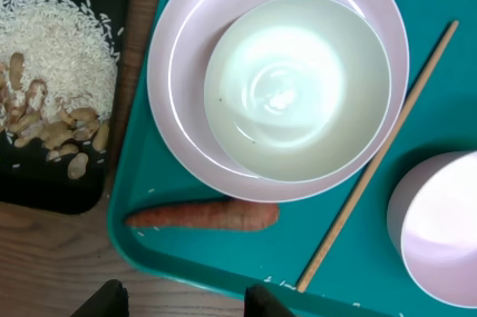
(1) what's the side-to-side gap from the fingers to the teal tray at column 461, row 119
Solution: 8.5 inches to the right.
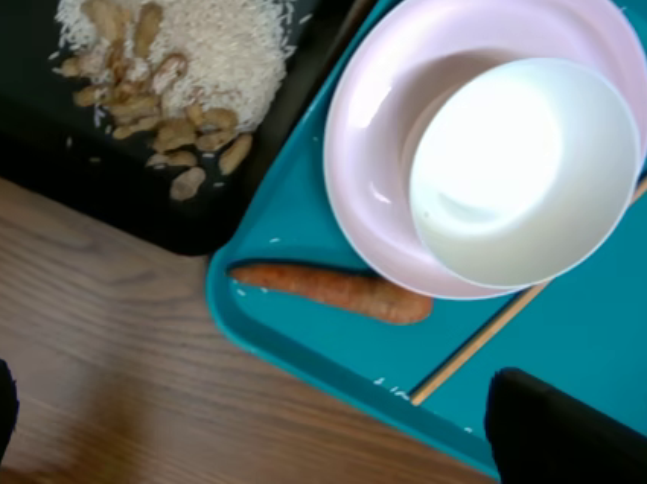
(2) what's the side-to-side gap from the fingers to the teal tray at column 594, row 338
Solution: 9.3 inches to the right.
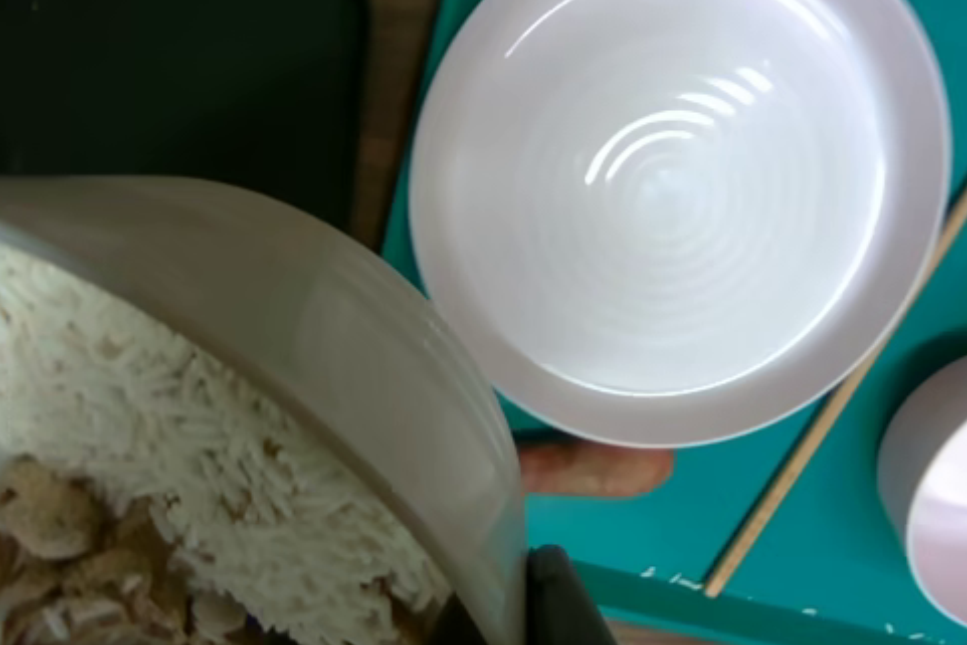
(3) what's the side-to-side gap from the fingers to the teal tray at column 823, row 603
Solution: 5.6 inches to the right.
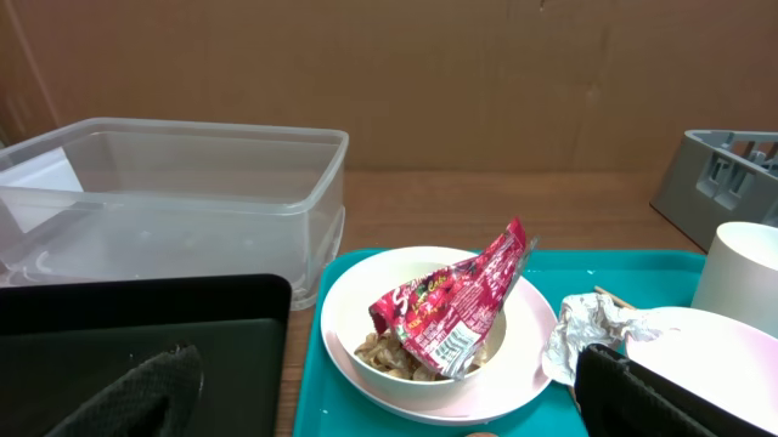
(4) what's the side-to-side gap from the fingers to the teal tray at column 652, row 277
Solution: 10.4 inches to the right.
